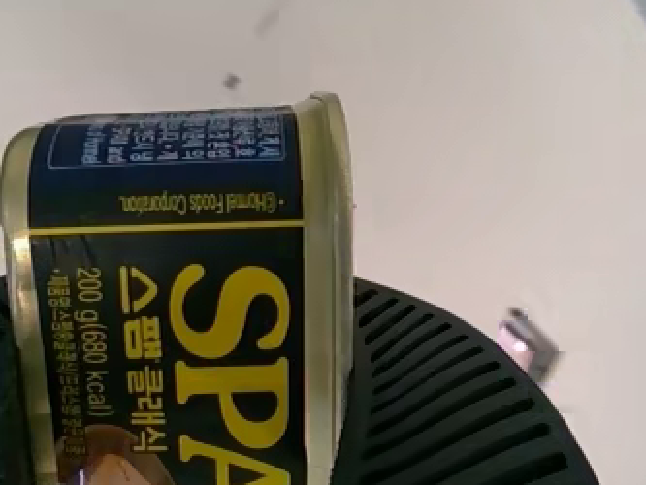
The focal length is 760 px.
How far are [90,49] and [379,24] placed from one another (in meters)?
0.148

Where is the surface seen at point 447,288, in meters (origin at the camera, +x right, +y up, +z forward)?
(0.068, -0.026, 0.428)

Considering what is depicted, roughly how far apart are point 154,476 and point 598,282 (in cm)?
44.3

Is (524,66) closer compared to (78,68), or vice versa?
(78,68)

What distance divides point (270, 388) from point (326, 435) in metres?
0.011

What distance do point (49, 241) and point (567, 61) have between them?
41.6 centimetres

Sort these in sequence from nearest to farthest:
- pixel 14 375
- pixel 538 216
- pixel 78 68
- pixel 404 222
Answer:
pixel 14 375, pixel 78 68, pixel 404 222, pixel 538 216

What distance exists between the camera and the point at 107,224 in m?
0.103

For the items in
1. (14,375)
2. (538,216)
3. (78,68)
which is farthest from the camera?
(538,216)

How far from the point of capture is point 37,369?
0.105 m

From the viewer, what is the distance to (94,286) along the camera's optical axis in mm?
104

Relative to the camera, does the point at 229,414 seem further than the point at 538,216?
No

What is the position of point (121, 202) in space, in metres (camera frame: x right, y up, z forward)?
(-0.028, 0.005, 0.103)

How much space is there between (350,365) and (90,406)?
38 millimetres

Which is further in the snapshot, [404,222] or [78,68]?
[404,222]

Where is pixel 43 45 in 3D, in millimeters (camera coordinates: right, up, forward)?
(-110, 77, 291)

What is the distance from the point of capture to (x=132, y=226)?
0.103 metres

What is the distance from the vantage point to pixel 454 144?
1.374ft

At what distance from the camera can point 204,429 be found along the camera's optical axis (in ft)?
0.358

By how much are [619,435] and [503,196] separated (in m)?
0.210

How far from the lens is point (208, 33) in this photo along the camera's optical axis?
0.330 meters

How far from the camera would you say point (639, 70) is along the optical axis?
50.1 centimetres

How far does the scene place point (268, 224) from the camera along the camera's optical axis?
10.5cm
